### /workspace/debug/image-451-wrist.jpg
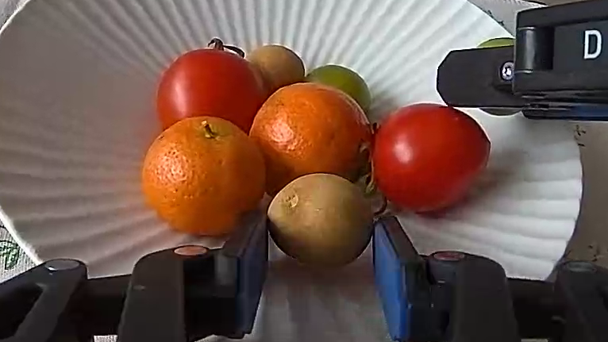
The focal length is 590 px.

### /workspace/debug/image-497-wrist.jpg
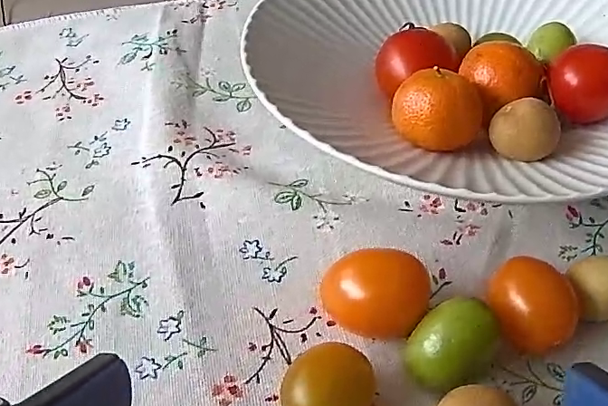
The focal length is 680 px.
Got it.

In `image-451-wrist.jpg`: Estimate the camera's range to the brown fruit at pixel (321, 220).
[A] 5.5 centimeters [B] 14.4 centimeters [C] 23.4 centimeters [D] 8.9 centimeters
[B] 14.4 centimeters

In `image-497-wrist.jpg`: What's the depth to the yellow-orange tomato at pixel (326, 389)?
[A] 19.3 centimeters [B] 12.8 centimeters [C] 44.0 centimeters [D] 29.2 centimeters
[A] 19.3 centimeters

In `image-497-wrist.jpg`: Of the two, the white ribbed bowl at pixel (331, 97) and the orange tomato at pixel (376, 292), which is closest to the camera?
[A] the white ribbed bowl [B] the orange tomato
[B] the orange tomato

